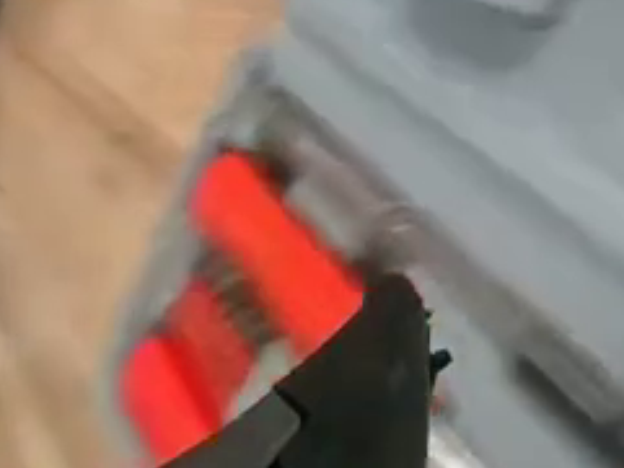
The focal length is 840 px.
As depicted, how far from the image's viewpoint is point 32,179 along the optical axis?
413 millimetres

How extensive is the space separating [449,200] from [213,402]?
90 mm

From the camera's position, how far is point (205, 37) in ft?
1.012

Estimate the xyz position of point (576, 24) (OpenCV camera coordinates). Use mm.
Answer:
(57, -45, 175)

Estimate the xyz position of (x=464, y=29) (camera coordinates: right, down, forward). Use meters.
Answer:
(0.037, -0.049, 0.198)

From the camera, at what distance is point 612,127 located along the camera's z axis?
16.2cm

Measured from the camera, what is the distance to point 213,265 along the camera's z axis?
241mm

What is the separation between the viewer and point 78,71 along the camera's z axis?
396 millimetres

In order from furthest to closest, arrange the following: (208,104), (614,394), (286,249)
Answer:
(208,104), (286,249), (614,394)

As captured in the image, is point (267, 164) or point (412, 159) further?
point (267, 164)

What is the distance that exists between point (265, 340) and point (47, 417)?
166 millimetres

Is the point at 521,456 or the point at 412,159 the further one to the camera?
the point at 412,159

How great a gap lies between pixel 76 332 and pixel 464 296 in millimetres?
215

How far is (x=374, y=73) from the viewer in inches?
8.02

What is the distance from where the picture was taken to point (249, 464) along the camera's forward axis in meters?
0.065

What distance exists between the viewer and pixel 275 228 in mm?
221

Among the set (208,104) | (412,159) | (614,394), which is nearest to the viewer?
(614,394)

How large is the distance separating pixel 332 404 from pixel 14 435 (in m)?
0.332

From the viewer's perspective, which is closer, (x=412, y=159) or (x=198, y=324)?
(x=412, y=159)

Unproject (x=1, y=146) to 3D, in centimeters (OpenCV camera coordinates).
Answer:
(-15.2, -4.5, 45.7)

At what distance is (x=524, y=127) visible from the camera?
174 millimetres

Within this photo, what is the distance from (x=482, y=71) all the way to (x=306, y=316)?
0.071 metres
